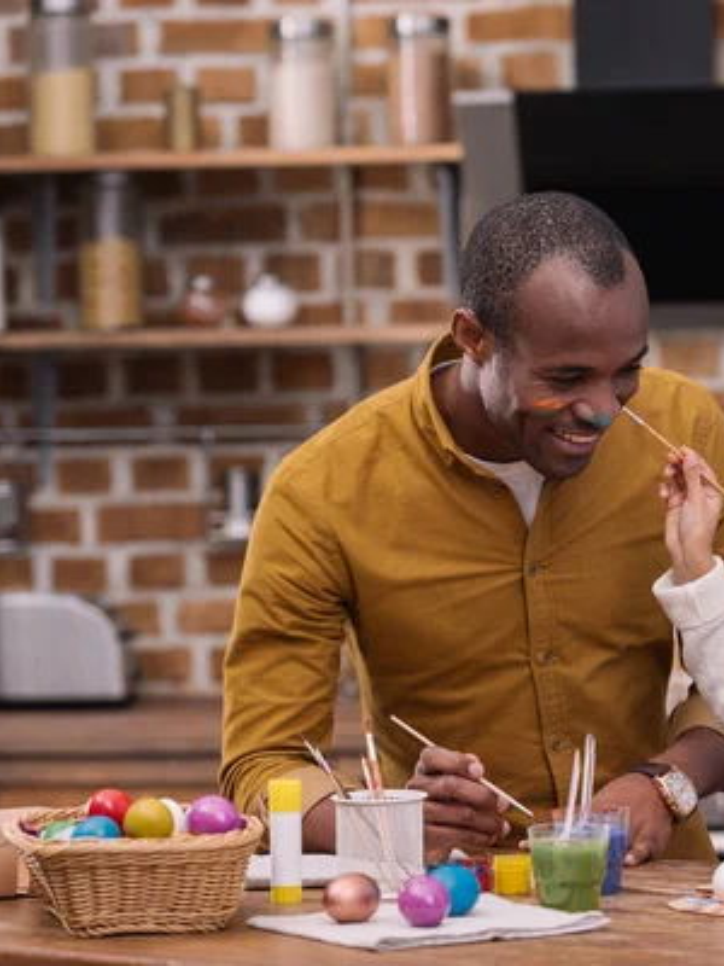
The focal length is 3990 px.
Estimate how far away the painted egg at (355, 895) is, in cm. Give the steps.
Edges: (323, 897), (380, 897)
Real size ≈ 5.2 cm
Size in pixels = 380 - 323 = 57 px
Depth = focal length * real size / size in pixels = 3990 * 5.2 / 57 = 364.0 cm
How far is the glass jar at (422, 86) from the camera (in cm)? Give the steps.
Edges: (417, 12), (420, 144)
Real size ≈ 24.8 cm
Size in pixels = sqrt((420 - 417)^2 + (144 - 12)^2) = 132 px
Depth = focal length * real size / size in pixels = 3990 * 24.8 / 132 = 749.6 cm
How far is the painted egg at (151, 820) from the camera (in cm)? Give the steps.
Edges: (121, 824), (175, 823)
Real size ≈ 4.9 cm
Size in pixels = sqrt((175 - 121)^2 + (824 - 823)^2) = 54 px
Depth = focal length * real size / size in pixels = 3990 * 4.9 / 54 = 362.1 cm
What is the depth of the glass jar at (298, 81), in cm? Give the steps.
Edges: (302, 13), (302, 150)
Real size ≈ 25.7 cm
Size in pixels = 150 - 13 = 137 px
Depth = focal length * real size / size in pixels = 3990 * 25.7 / 137 = 748.5 cm
